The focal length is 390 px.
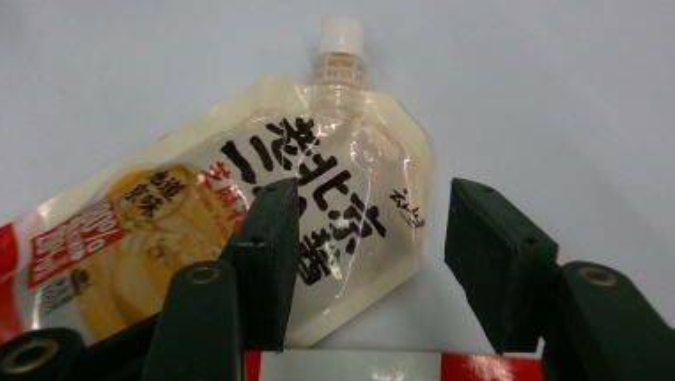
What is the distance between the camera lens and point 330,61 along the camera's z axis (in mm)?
144

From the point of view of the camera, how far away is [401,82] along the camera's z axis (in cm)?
16.2

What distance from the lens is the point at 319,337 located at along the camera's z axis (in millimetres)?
125

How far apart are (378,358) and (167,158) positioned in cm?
10.0

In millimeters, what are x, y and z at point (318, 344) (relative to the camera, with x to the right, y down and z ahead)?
(-6, 51, 128)

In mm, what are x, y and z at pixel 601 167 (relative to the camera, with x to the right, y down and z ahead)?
(104, -9, 150)

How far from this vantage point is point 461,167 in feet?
0.490

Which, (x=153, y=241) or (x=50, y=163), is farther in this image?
(x=50, y=163)

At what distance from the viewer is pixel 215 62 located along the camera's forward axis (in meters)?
0.166

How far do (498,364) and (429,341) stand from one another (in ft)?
0.076

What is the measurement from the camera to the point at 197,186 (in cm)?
12.9

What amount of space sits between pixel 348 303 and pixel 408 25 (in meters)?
0.124

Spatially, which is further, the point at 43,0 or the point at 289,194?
the point at 43,0

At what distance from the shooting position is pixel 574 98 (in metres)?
0.160

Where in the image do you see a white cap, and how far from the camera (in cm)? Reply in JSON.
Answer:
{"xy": [341, 32], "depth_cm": 14.5}

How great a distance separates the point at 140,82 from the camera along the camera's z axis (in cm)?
16.2

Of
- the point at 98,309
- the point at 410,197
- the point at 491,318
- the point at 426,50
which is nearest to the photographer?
the point at 491,318

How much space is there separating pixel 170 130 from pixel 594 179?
168mm
